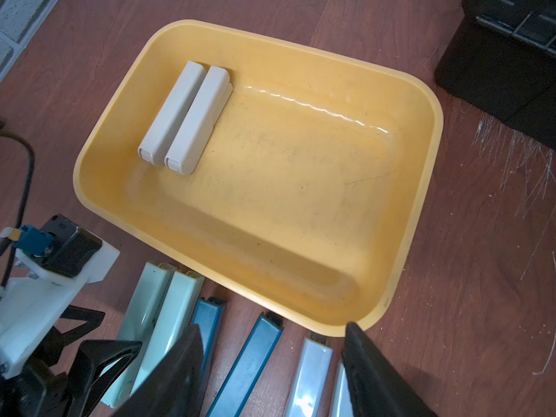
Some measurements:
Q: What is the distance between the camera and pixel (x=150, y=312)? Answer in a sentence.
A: Pixel (x=150, y=312) has a depth from the camera of 24.6 centimeters.
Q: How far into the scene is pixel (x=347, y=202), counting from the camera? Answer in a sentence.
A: The picture puts pixel (x=347, y=202) at a depth of 28.3 centimeters.
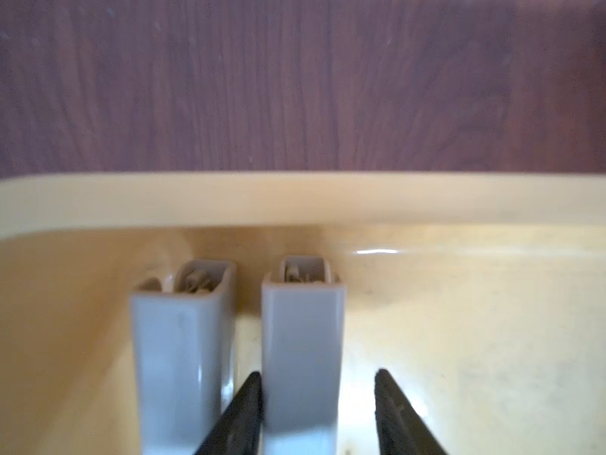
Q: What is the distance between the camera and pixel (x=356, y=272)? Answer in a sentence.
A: Pixel (x=356, y=272) has a depth from the camera of 11.8 centimeters.
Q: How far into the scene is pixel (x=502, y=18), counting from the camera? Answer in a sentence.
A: The picture puts pixel (x=502, y=18) at a depth of 10.0 centimeters.
